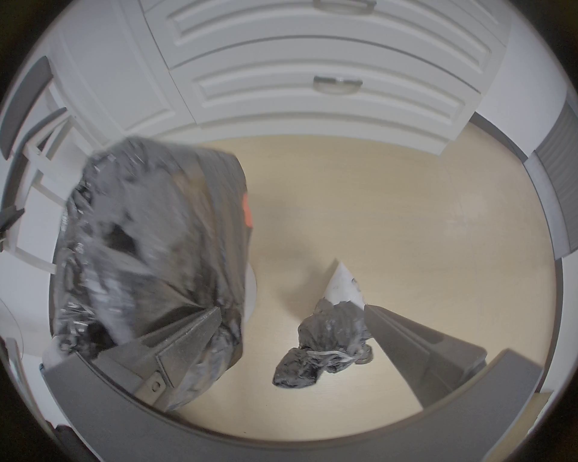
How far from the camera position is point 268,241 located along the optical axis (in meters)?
0.314

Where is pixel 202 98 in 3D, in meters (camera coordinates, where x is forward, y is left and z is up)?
(0.298, 0.227, 0.351)

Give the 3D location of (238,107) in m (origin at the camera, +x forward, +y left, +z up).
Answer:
(0.334, 0.133, 0.328)

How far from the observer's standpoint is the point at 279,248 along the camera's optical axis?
1.004 ft

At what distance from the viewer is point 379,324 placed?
72 mm

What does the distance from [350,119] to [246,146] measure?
0.305 m

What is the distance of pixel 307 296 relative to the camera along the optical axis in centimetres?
26.8

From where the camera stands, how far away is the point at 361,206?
32.3 centimetres

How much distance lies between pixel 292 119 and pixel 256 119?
0.101 metres

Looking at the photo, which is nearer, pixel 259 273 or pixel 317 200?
pixel 259 273

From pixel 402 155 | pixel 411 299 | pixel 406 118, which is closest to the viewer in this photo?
pixel 411 299

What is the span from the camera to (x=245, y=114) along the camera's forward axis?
35.3 centimetres

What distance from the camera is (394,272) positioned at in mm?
267

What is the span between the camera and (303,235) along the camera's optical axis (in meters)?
0.311

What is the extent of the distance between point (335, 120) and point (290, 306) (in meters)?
0.462

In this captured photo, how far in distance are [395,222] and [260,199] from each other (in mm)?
307

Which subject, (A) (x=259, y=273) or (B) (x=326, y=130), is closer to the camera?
(A) (x=259, y=273)

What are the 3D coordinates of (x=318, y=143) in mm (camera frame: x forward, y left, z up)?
(401, -86, 249)

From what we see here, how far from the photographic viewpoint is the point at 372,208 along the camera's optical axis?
319 mm

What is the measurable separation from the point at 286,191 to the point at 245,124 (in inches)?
10.05

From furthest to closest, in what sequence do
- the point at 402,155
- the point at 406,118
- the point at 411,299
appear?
the point at 402,155, the point at 406,118, the point at 411,299

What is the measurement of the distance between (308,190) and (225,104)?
32.4 cm
